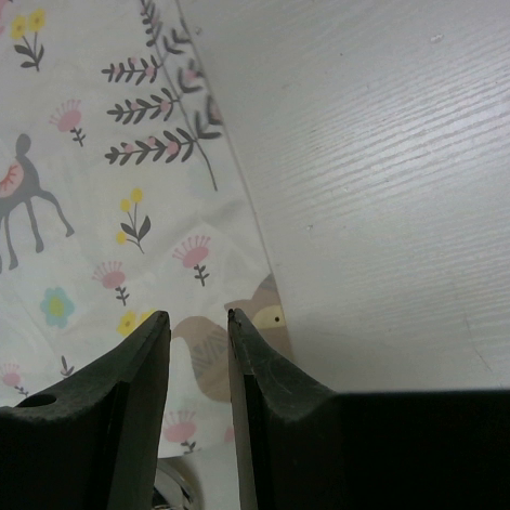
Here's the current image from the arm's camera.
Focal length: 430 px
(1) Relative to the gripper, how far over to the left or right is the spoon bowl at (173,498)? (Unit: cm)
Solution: Left: 1.6 centimeters.
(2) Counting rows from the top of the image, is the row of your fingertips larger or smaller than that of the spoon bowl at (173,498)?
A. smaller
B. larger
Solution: A
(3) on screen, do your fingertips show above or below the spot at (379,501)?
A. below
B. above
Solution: B
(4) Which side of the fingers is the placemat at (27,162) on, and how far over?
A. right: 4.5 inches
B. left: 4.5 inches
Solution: B
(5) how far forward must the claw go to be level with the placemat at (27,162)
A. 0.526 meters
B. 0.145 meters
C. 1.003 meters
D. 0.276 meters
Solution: B
